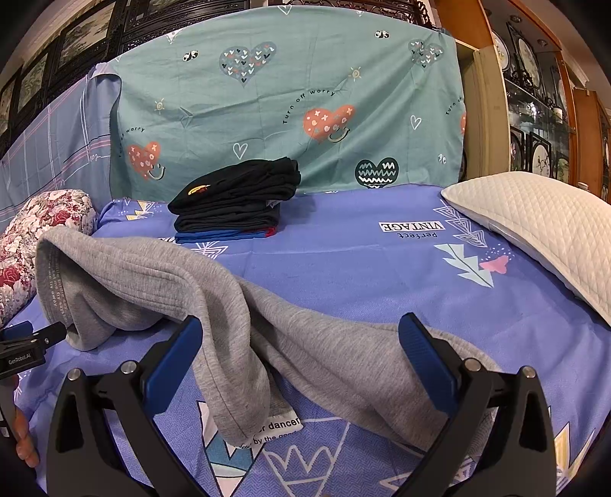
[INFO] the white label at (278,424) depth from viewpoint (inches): 6.0
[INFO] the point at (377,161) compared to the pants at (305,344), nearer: pants at (305,344)
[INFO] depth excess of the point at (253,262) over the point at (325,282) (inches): 2.2
